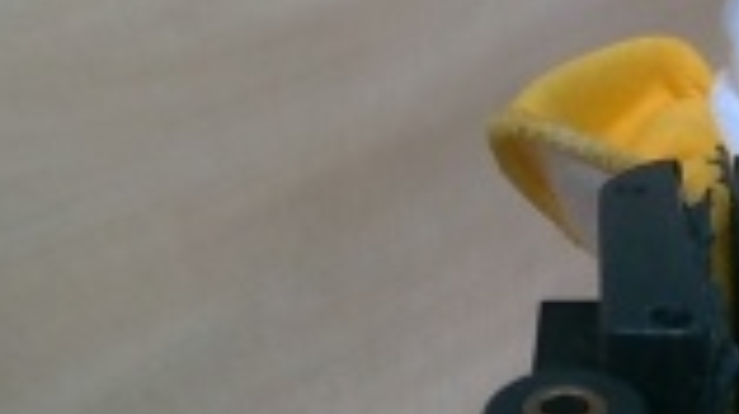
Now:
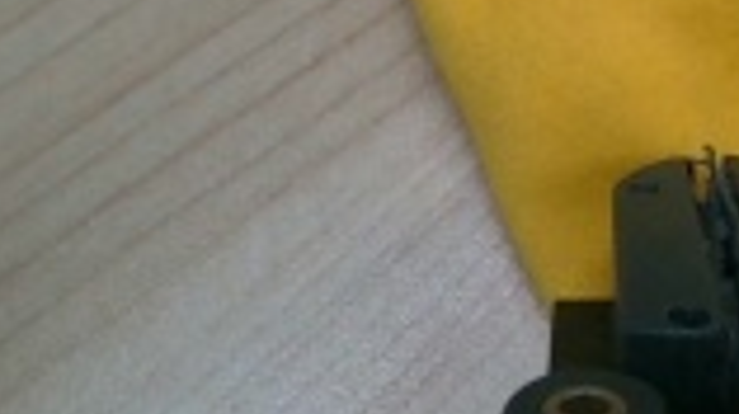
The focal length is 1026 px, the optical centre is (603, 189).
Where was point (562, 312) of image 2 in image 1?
on the gripper
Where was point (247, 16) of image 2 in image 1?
out of view
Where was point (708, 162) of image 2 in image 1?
moved
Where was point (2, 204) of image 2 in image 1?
out of view
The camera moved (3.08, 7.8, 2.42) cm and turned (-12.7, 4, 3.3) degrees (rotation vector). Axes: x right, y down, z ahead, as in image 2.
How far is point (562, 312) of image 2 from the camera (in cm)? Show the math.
Match in image 1: it moves with the camera, so can't triangulate
Estimated depth ≈ 8.6 cm
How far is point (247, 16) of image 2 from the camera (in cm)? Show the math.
Match in image 1: out of view, so can't triangulate
Estimated depth ≈ 12.2 cm
